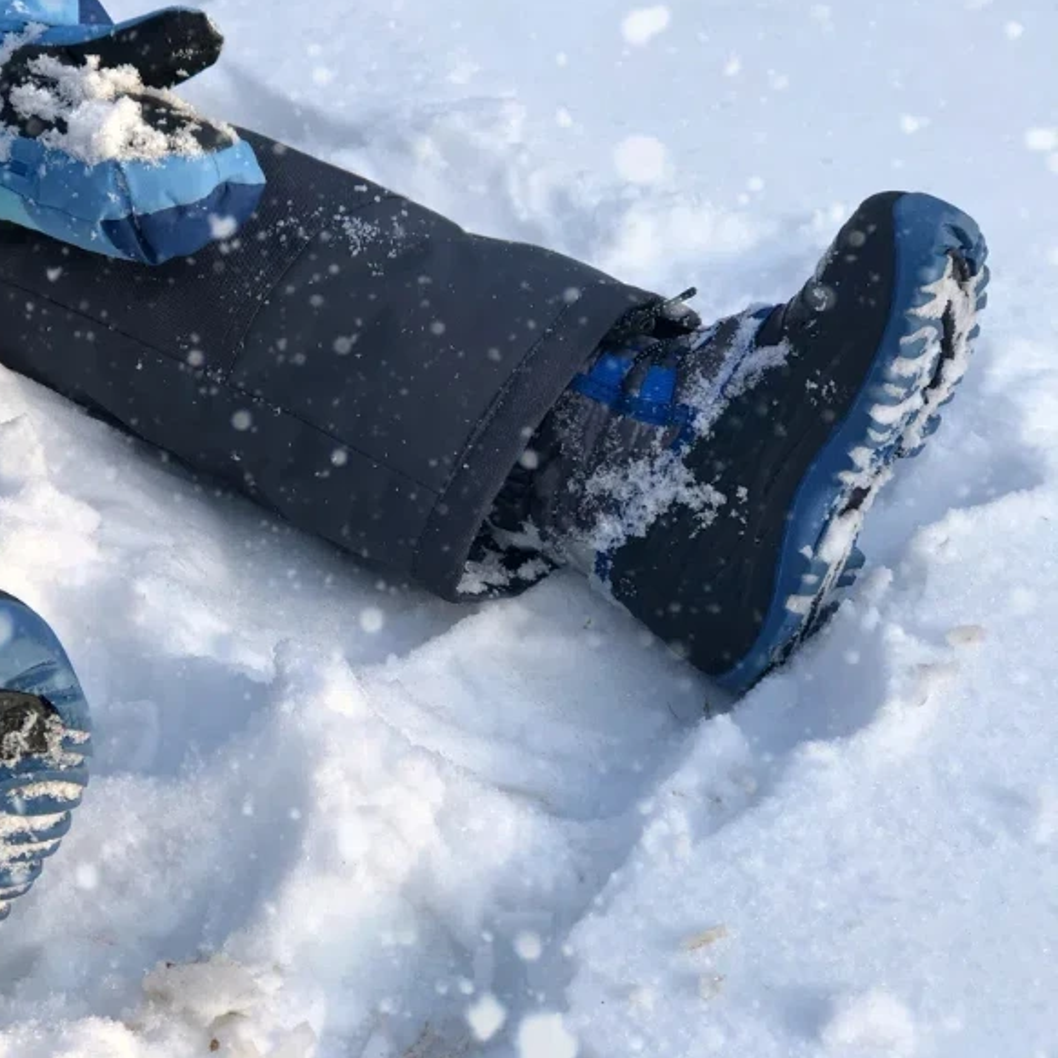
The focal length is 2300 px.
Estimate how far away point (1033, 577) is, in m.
0.923
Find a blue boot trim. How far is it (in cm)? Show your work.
Pixel: (877, 420)
Endpoints: (742, 689), (968, 217)
Apparent size = √((968 − 742)² + (689 − 217)²) = 523 px
Physical size ≈ 20.0 cm
Distance = focal length × physical size ÷ apparent size = 2300 × 20.0 ÷ 523 = 88.0 cm
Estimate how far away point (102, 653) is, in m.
0.913
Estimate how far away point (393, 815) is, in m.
0.832
